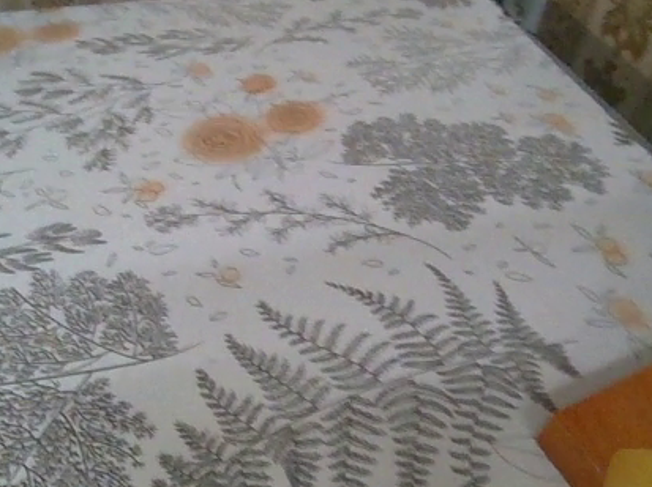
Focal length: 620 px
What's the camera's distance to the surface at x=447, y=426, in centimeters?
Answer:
20.9 centimeters
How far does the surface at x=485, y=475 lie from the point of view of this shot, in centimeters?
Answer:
19.8 centimeters
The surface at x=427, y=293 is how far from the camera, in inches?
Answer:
9.9 inches
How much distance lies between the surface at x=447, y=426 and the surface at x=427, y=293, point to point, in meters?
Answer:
0.058 meters
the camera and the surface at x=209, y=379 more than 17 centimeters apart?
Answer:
yes
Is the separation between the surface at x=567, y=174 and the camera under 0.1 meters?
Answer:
no
